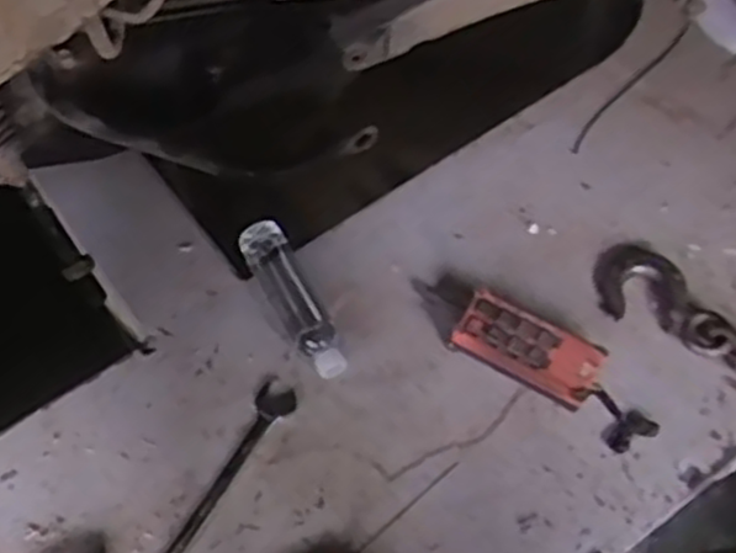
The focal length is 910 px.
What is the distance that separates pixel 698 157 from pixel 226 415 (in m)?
0.708

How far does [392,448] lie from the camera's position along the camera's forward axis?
1020 mm

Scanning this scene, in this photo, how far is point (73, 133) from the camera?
31.79 inches

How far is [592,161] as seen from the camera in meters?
1.208

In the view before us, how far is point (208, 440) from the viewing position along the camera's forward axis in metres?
1.023

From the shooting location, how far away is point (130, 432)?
102.9cm

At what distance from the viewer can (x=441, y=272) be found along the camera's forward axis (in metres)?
1.130

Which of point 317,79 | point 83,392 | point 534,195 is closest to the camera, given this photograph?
point 83,392

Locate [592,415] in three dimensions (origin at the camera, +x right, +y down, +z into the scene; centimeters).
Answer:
(24.9, 15.6, 103.8)

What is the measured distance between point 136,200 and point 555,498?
24.36 inches

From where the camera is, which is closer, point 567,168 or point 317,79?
point 567,168

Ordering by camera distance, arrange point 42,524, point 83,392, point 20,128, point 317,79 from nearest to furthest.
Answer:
point 20,128 < point 42,524 < point 83,392 < point 317,79

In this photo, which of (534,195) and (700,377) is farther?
(534,195)

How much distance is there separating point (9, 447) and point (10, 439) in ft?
0.036

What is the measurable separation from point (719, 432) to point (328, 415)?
432 millimetres

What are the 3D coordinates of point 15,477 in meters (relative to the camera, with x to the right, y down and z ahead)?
(-0.393, 0.224, 0.984)

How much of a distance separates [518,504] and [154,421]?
416 mm

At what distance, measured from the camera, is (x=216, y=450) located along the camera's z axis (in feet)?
3.331

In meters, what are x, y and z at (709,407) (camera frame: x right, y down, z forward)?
(0.381, 0.147, 1.052)

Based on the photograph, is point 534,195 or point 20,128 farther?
point 534,195

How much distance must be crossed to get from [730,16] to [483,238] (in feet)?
1.745

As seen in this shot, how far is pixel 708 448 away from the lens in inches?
40.52

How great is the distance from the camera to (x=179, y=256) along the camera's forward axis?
1.138 meters
